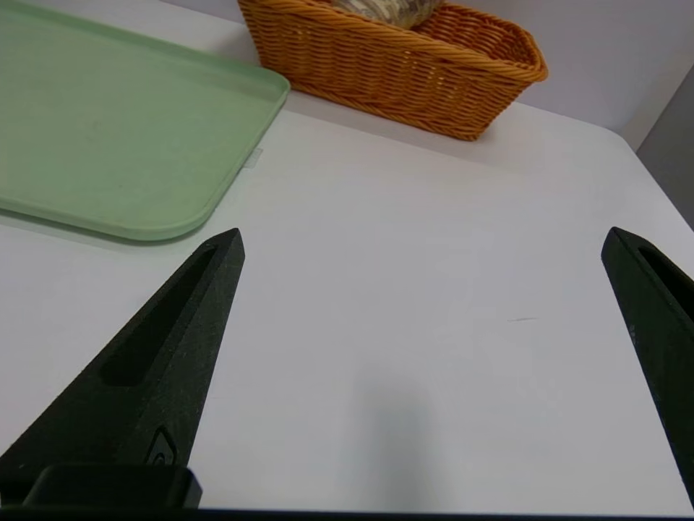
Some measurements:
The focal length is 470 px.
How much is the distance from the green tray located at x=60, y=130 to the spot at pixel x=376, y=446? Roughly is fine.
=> approx. 12 inches
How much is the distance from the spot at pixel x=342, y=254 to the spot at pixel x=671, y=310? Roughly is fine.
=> approx. 9 inches
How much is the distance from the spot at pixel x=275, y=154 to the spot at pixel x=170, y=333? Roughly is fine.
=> approx. 12 inches
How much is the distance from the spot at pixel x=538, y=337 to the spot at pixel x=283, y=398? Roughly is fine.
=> approx. 6 inches
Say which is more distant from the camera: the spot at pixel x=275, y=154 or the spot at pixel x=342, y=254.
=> the spot at pixel x=275, y=154
